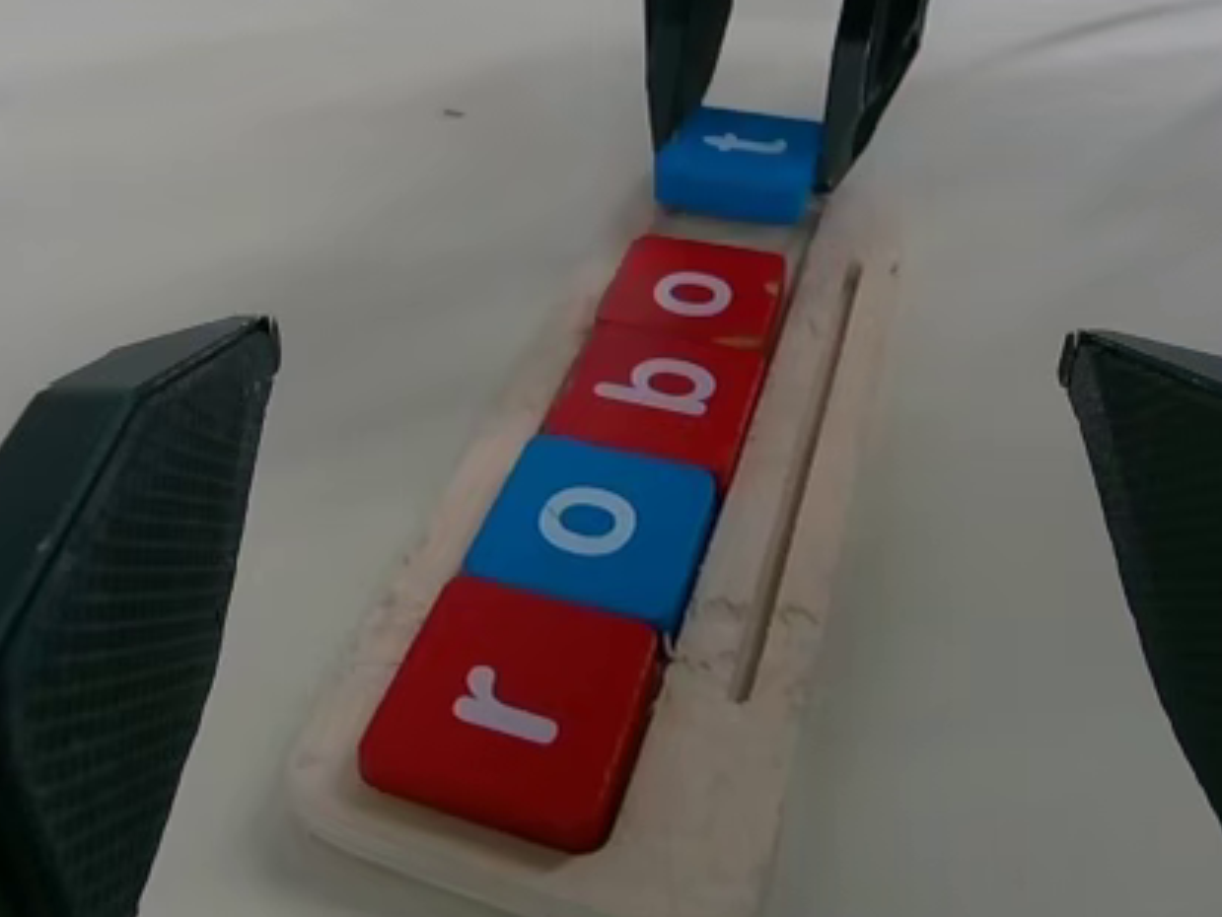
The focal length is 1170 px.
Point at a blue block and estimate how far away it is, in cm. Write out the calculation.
Position in the image: (596, 525)
Opposite edges: (502, 497), (700, 556)
Apparent span = √((700 − 502)² + (556 − 497)²) = 207 px
Actual span ≈ 2.9 cm
Depth = focal length × actual span / apparent span = 1170 × 2.9 / 207 = 16.4 cm
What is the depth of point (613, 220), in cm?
24.3
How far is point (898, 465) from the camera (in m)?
0.184
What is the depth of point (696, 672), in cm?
14.5
